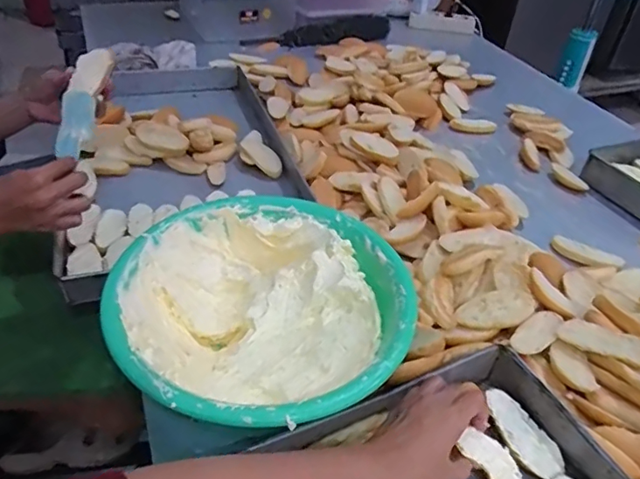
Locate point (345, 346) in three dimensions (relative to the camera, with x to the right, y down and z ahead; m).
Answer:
(0.028, 0.116, 0.560)

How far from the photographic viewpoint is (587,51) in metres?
1.489

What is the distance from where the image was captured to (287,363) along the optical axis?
0.554 m

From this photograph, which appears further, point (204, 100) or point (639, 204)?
point (204, 100)

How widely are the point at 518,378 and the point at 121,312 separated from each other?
411mm

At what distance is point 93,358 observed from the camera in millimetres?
686

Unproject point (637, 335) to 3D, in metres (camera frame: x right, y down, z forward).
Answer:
(0.348, 0.105, 0.565)

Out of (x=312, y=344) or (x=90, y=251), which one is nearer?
(x=312, y=344)

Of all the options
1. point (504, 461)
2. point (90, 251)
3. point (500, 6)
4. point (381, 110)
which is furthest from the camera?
point (500, 6)

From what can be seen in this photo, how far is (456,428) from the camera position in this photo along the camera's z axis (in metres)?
0.449

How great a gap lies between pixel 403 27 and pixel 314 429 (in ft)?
4.355

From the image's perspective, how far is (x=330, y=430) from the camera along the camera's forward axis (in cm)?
49.2

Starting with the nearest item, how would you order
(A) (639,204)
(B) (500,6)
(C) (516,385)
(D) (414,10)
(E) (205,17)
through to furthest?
(C) (516,385) < (A) (639,204) < (E) (205,17) < (D) (414,10) < (B) (500,6)

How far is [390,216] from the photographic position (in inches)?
30.72

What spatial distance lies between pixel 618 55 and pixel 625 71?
119mm

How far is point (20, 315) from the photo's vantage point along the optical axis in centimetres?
67.4

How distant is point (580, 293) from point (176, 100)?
0.844 metres

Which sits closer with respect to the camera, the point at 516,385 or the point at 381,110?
the point at 516,385

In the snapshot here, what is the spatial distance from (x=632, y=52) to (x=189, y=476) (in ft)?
8.102

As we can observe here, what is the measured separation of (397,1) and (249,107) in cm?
69.7

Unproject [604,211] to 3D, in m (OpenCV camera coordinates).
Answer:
(0.486, -0.047, 0.882)

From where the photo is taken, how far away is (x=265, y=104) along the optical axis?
1034 mm

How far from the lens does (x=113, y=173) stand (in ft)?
2.806
